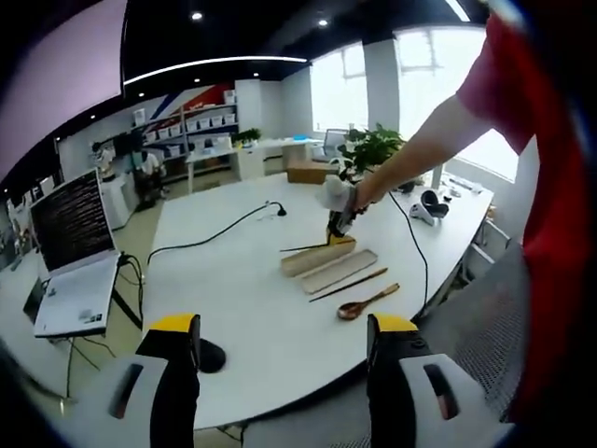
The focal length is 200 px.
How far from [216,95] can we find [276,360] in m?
6.69

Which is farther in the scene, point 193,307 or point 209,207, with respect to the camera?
point 209,207

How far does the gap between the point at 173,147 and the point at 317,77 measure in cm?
463.9

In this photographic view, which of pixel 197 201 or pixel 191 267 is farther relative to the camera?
pixel 197 201

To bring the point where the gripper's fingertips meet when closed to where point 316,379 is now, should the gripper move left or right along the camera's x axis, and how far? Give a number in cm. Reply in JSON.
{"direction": "right", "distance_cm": 4.1}

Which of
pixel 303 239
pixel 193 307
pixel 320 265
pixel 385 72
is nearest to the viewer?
pixel 193 307

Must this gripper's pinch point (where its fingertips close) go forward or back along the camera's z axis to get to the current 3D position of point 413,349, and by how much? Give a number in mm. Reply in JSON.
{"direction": "back", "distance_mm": 59}

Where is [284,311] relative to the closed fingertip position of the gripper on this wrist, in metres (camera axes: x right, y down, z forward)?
(-0.018, 0.129, 0.268)

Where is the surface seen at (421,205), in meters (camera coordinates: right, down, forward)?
(0.548, -0.090, 0.717)

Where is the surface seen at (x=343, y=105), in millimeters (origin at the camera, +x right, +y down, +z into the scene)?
(1073, -2580, 3557)

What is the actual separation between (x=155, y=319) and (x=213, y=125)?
6228 millimetres

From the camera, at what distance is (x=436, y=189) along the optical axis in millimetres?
1051

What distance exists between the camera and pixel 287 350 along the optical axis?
1.016ft

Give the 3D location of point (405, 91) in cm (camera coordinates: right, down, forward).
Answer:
(172.4, -209.1, 213.6)

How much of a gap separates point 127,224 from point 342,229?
169.53 inches

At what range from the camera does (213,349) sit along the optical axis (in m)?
0.28

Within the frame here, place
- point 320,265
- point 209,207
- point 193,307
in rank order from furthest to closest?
point 209,207, point 320,265, point 193,307

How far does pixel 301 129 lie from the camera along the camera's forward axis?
5.18m

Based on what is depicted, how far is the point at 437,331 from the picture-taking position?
11.28 inches

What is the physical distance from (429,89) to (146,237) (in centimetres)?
474.9

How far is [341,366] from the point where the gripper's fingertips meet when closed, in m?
0.26

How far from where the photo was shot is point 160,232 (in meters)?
0.73

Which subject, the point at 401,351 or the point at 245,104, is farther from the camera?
the point at 245,104

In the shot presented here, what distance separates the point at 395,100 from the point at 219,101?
16.672 feet

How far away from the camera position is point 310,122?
15.600 feet

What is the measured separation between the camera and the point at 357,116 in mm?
3331

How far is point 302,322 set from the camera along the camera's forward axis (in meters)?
0.36
